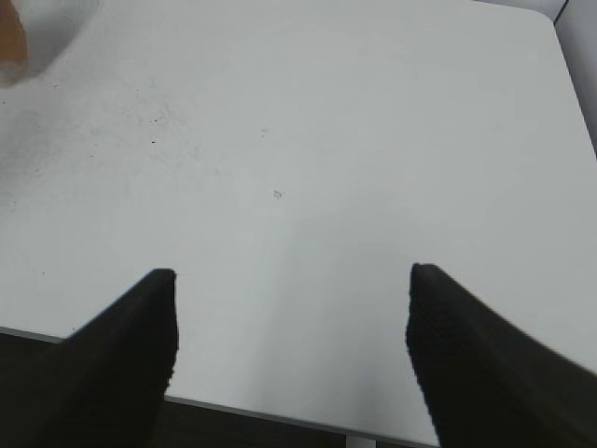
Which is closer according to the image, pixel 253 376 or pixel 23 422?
pixel 23 422

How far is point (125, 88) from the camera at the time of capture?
0.485 m

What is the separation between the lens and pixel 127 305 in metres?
0.096

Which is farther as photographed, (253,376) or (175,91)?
(175,91)

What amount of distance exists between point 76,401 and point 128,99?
0.455 meters

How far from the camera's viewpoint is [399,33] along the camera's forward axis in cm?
58.5

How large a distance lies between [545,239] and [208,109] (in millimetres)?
350

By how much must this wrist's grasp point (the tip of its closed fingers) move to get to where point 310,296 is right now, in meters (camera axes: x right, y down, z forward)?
(0.009, 0.046, 0.247)

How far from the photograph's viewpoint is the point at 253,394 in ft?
1.057

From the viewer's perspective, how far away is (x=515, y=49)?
1.923 ft

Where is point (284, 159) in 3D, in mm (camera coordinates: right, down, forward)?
(-16, -47, 449)

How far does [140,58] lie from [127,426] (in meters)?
0.496

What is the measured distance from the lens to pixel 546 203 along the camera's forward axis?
44.6 centimetres

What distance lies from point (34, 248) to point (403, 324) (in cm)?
30.0

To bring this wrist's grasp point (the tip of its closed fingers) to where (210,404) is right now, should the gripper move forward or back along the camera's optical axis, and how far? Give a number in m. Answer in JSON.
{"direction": "forward", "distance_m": 0.197}

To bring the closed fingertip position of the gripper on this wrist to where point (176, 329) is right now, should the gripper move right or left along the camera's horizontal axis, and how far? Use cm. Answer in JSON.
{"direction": "left", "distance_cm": 3.0}

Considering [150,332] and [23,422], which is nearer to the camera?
[23,422]

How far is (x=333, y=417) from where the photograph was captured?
31.9 centimetres

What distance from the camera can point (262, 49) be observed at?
543 mm

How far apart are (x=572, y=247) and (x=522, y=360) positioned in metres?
0.402

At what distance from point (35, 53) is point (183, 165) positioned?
0.755 ft

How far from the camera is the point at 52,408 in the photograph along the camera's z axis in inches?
2.52

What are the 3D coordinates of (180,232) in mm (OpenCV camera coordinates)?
(-102, 22, 391)

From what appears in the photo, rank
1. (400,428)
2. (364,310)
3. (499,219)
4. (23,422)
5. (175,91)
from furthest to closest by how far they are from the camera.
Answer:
(175,91)
(499,219)
(364,310)
(400,428)
(23,422)

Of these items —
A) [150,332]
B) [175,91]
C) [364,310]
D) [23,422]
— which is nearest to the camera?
[23,422]

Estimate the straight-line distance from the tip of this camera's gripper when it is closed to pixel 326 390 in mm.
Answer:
233

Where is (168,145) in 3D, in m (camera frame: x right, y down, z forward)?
(-0.128, -0.060, 0.445)
